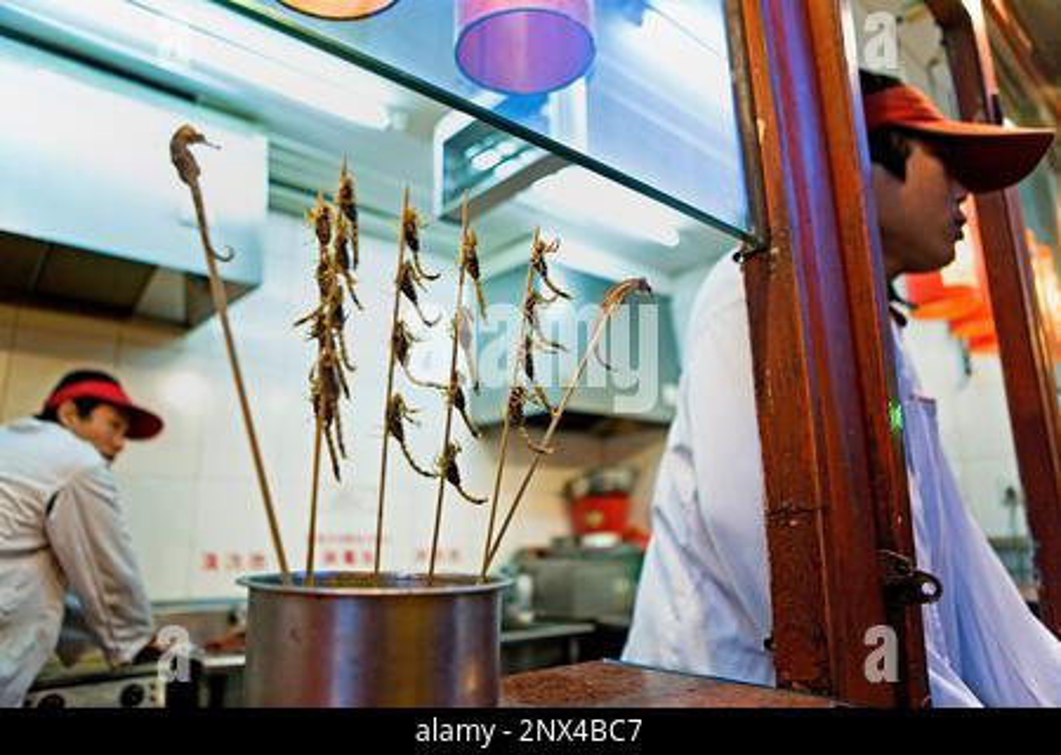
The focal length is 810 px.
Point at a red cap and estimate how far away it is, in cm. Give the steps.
Location: (963, 140)
Edge pixels: (864, 100), (1033, 168)
Size in pixels = sqrt((1033 - 864)^2 + (168 - 100)^2) = 182 px
Real size ≈ 21.7 cm
Distance from the camera = focal length * real size / size in pixels = 810 * 21.7 / 182 = 96.6 cm
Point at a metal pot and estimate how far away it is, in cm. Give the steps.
Location: (373, 640)
Edge pixels: (248, 642), (498, 640)
Size in pixels = sqrt((498 - 248)^2 + (642 - 640)^2) = 250 px
Real size ≈ 13.2 cm
Distance from the camera = focal length * real size / size in pixels = 810 * 13.2 / 250 = 42.8 cm
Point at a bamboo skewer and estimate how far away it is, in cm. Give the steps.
Location: (222, 314)
Edge pixels: (180, 130), (288, 583)
Size in pixels = sqrt((288 - 180)^2 + (583 - 130)^2) = 466 px
Real size ≈ 26.0 cm
Distance from the camera = focal length * real size / size in pixels = 810 * 26.0 / 466 = 45.2 cm
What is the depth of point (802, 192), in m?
0.73
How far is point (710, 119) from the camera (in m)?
0.74
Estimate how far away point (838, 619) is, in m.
0.64
